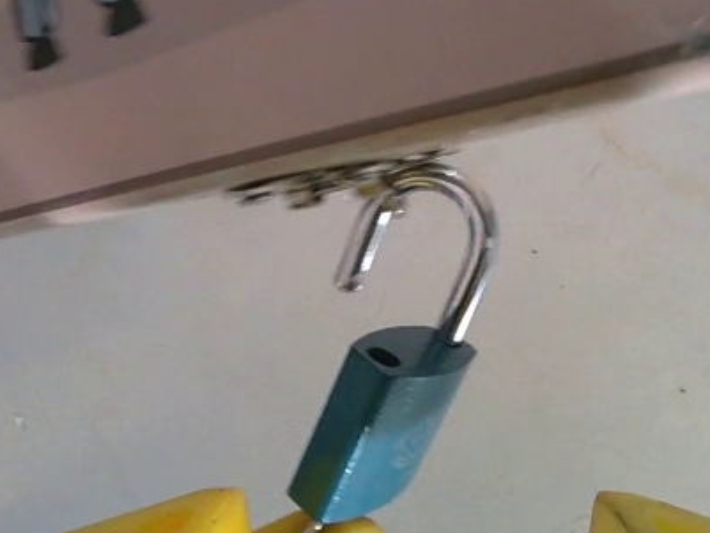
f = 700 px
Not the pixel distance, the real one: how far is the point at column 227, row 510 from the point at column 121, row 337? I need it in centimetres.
15.6
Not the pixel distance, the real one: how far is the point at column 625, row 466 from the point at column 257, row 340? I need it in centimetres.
10.4
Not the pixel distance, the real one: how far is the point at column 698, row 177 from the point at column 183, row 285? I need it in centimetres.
14.3
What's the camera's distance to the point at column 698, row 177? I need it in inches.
5.2
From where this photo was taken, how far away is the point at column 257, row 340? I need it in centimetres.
20.1
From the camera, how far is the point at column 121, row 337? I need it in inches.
9.0
